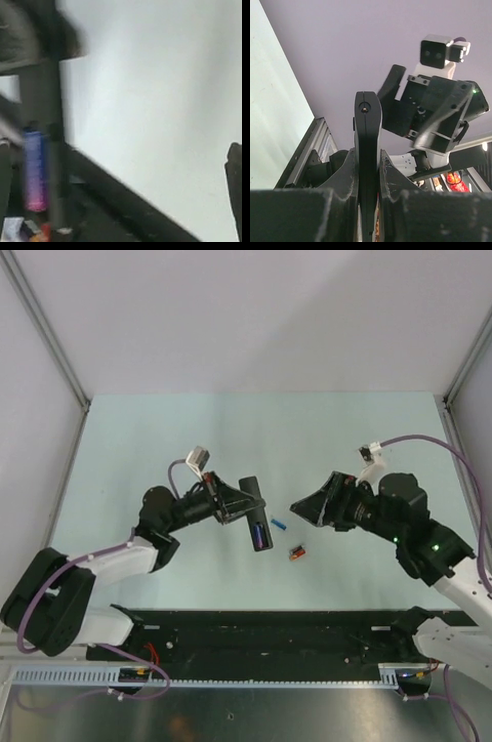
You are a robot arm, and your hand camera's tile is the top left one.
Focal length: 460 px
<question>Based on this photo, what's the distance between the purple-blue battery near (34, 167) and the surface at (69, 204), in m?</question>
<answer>Approximately 0.025 m</answer>
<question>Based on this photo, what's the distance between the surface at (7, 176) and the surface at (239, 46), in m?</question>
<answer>Approximately 0.320 m</answer>
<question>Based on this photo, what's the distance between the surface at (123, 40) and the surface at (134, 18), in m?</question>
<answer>Approximately 0.029 m</answer>
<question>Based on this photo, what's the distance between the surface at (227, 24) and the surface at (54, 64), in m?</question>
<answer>Approximately 0.269 m</answer>
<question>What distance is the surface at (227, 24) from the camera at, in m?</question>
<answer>Approximately 0.432 m</answer>
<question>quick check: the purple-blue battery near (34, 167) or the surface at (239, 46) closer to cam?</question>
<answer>The purple-blue battery near (34, 167)</answer>
